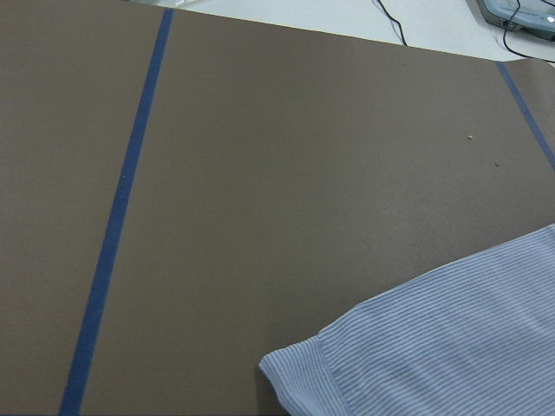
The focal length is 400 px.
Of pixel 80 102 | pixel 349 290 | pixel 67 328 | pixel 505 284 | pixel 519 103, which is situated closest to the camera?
pixel 67 328

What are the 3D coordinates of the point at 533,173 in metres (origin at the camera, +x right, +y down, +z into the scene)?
(0.249, -0.036, 0.391)

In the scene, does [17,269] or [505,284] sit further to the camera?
[505,284]

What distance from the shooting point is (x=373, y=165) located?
0.356 m

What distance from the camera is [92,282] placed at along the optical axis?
0.251 meters

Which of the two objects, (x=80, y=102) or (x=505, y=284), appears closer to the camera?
(x=505, y=284)

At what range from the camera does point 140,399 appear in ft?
0.720

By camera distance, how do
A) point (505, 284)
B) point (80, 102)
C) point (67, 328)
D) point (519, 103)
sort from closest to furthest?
point (67, 328), point (505, 284), point (80, 102), point (519, 103)

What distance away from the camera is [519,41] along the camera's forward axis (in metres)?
0.771

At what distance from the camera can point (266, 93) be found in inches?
15.18

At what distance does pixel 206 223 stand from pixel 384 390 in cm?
16.0

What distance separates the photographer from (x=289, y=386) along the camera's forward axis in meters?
0.228

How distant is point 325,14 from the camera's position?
2.272 ft

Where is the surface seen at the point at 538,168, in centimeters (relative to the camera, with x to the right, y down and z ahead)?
(25.8, -4.1, 39.8)

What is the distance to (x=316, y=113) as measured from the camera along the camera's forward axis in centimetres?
38.3

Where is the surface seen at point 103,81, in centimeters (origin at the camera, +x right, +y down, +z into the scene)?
(-15.3, -11.4, 35.5)

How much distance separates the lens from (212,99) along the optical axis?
0.367m

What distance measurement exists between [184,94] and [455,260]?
0.270m

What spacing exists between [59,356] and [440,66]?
18.49 inches

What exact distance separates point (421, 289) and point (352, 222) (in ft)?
0.231

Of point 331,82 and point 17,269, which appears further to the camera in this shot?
point 331,82

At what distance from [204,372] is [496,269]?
233mm

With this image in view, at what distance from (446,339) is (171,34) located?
0.374 meters
